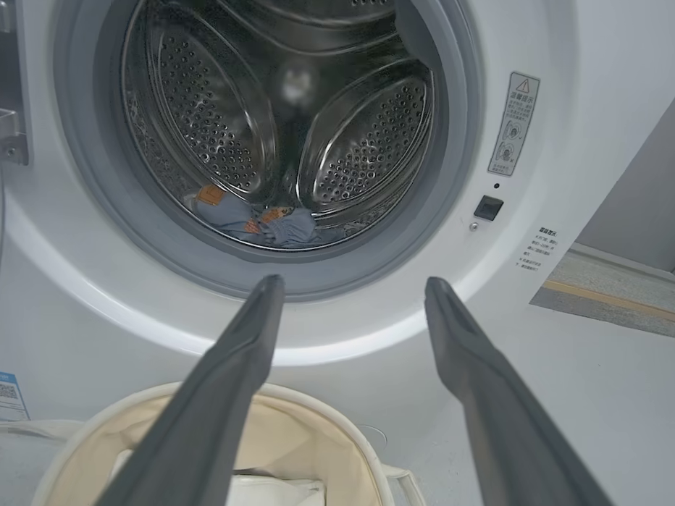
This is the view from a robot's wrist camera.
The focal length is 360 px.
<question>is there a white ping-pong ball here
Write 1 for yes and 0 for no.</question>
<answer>0</answer>
<question>Guess how far the steel drum at [222, 119] is from the lens. No need to be exact. Answer in a sentence. (Use "skip" if it's out of view.)</question>
<answer>It's 0.60 metres away.</answer>
<question>depth from camera for the point at [446, 460]
No need to be exact. Answer in a sentence.</question>
<answer>The depth is 0.63 metres.</answer>
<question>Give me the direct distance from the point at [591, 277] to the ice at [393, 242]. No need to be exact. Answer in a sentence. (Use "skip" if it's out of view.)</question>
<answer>skip</answer>
<question>Tell me the distance between the camera and the point at [348, 449]. No need to be exact. Tell me briefly.</question>
<answer>Around 0.41 metres.</answer>
